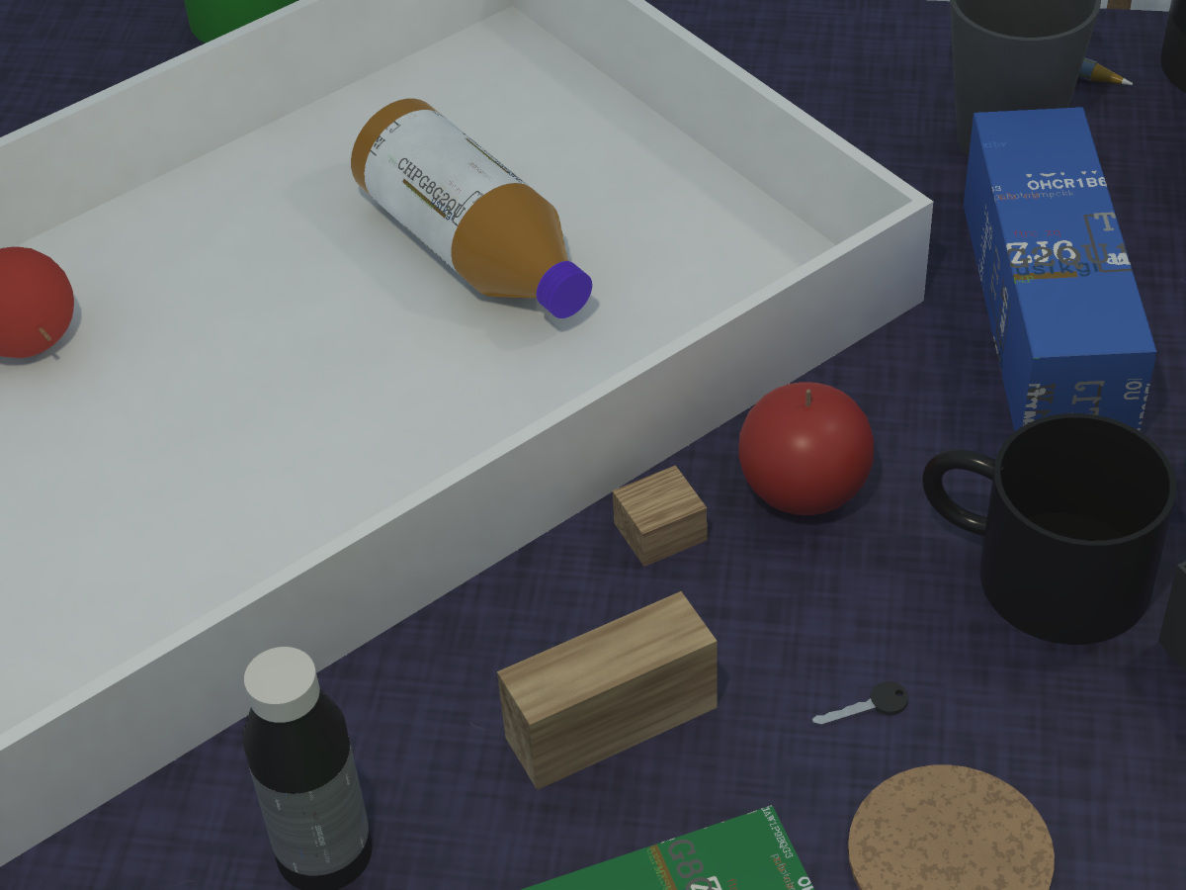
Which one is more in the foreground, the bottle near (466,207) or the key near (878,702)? Going with the key.
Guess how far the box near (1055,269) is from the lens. Depth: 44.1 inches.
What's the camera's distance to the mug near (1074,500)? Depth: 42.6 inches.
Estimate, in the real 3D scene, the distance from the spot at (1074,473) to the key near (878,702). That's roughly 6.4 inches.
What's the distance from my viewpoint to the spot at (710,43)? Somewhere near 54.8 inches.
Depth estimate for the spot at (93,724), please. About 37.8 inches.
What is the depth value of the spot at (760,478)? Close to 42.2 inches.
